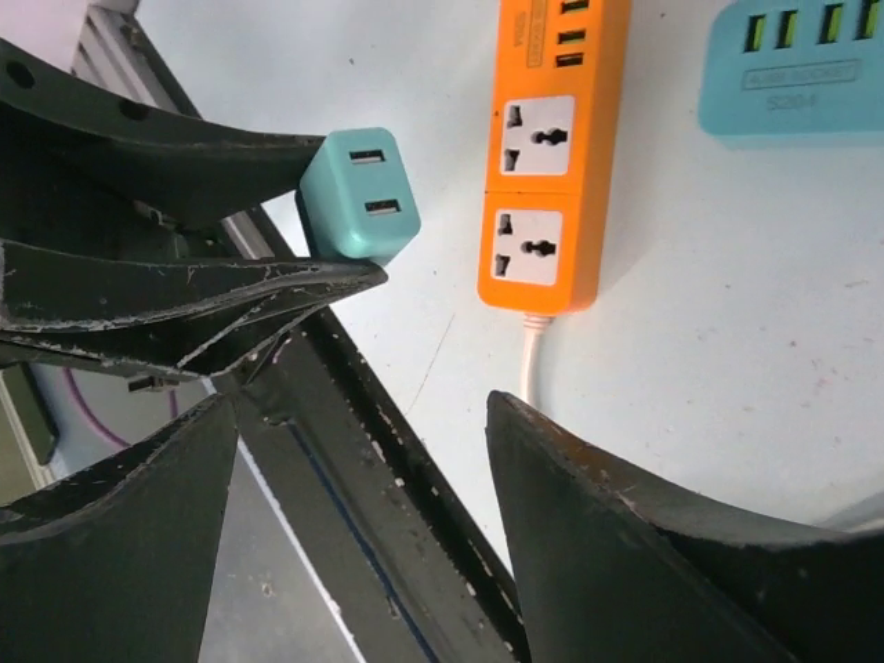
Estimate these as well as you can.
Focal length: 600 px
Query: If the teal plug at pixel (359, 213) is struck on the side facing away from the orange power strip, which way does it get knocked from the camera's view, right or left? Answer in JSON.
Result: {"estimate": "right"}
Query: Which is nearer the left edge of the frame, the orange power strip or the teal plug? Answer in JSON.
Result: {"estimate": "the teal plug"}
